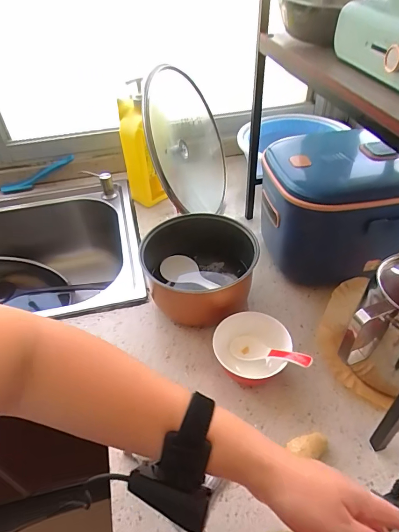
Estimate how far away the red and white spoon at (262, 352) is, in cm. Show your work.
Opposite edges: (229, 348), (312, 357)
Physical size parallel to the image plane ~ 12.1 cm
Size in pixels = sqrt((312 - 229)**2 + (357 - 348)**2) = 83 px
Focal length ~ 370 px
Depth = focal length * physical size / size in pixels = 370 * 12.1 / 83 = 53.9 cm
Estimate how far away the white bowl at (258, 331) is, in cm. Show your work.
Opposite edges: (212, 348), (292, 348)
Physical size parallel to the image plane ~ 12.0 cm
Size in pixels = 292 - 212 = 80 px
Depth = focal length * physical size / size in pixels = 370 * 12.0 / 80 = 55.5 cm
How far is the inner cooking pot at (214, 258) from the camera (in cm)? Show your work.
Opposite edges: (139, 258), (259, 258)
Physical size parallel to the image plane ~ 21.2 cm
Size in pixels = 259 - 139 = 120 px
Depth = focal length * physical size / size in pixels = 370 * 21.2 / 120 = 65.4 cm
